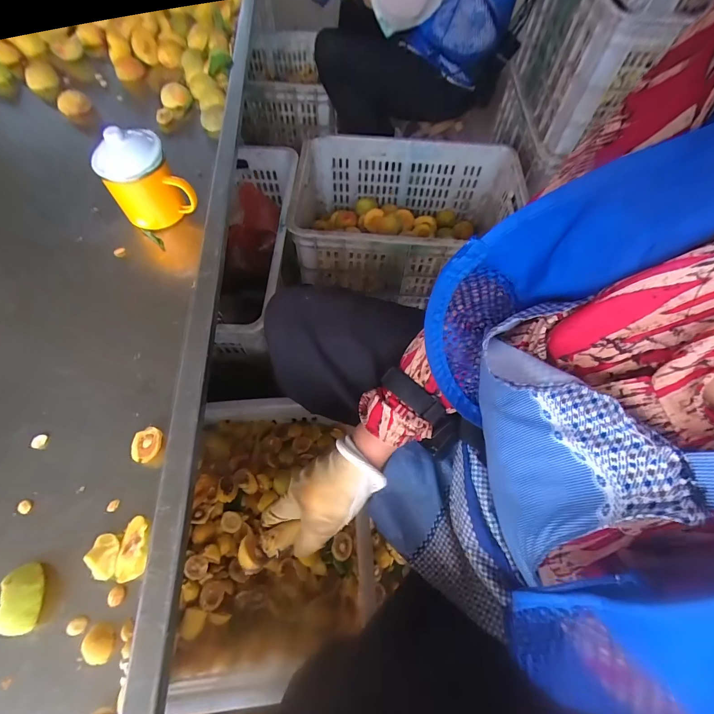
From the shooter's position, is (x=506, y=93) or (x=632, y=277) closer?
(x=632, y=277)

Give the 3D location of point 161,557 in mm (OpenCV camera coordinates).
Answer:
(-165, 169, 298)

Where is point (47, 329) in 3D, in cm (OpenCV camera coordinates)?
(-39.5, -3.5, 45.3)

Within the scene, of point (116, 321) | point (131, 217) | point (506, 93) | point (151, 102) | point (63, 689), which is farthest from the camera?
point (506, 93)

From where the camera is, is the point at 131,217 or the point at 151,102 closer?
the point at 131,217

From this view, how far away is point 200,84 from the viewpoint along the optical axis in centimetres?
70.4

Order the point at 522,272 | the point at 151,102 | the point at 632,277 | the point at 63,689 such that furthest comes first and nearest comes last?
the point at 151,102 → the point at 63,689 → the point at 522,272 → the point at 632,277

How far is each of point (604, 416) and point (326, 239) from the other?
2.176ft

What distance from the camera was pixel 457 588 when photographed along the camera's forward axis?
336 mm

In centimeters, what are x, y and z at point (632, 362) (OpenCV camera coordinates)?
(14.5, 0.3, 18.6)

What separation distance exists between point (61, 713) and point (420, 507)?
35.4 centimetres

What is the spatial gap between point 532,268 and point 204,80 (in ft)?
2.667

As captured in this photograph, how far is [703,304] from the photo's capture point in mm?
156

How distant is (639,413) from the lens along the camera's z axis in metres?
0.176

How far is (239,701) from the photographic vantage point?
397 mm

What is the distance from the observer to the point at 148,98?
0.810 meters

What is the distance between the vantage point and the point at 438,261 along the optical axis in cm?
80.9

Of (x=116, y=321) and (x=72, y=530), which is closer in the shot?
(x=72, y=530)

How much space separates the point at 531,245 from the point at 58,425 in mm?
509

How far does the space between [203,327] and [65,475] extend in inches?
8.39

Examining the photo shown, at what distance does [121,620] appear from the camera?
31.8 cm

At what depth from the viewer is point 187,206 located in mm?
543

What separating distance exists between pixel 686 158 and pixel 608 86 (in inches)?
33.15
